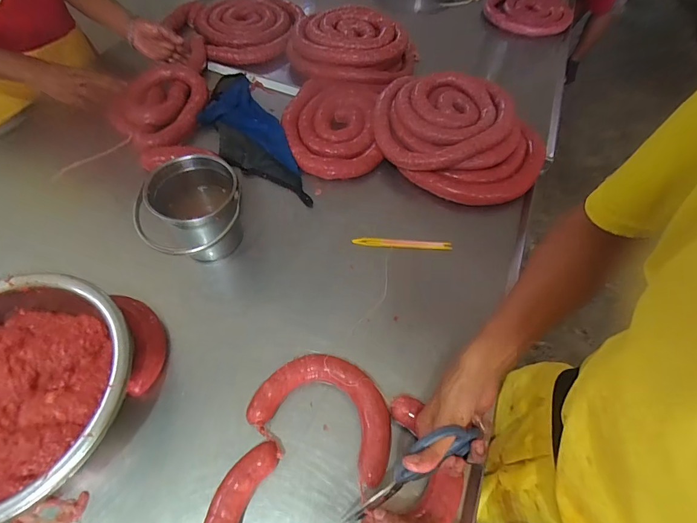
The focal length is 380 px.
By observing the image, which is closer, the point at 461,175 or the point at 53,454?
the point at 53,454

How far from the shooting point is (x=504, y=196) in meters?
0.767

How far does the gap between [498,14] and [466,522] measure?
1315 mm

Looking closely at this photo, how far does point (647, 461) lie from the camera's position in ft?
0.794

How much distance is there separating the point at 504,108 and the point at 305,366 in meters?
0.664

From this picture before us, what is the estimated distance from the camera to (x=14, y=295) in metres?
0.511

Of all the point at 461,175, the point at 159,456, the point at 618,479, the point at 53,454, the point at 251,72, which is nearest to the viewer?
the point at 618,479

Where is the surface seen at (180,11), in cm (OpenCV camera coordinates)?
(-43.3, -64.4, 96.5)

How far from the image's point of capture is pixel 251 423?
20.01 inches

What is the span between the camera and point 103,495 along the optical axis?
469 millimetres

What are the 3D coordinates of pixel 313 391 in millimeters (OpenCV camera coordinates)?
(-51, 188, 556)

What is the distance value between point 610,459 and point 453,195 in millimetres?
550

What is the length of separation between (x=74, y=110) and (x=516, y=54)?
4.113 ft

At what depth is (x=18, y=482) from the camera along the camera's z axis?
0.421 metres

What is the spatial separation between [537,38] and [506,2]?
0.171m

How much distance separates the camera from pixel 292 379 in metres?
0.538

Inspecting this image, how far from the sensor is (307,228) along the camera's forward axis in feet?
2.376

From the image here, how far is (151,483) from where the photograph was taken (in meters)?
0.478

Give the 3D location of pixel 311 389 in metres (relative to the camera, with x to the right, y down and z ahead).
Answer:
(-0.054, 0.185, 0.558)

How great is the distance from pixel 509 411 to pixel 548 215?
1620 millimetres

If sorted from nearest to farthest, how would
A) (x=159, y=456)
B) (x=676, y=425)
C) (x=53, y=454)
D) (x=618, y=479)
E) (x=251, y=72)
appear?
(x=676, y=425) < (x=618, y=479) < (x=53, y=454) < (x=159, y=456) < (x=251, y=72)

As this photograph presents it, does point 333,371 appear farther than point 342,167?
No

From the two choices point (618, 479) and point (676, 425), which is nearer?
point (676, 425)
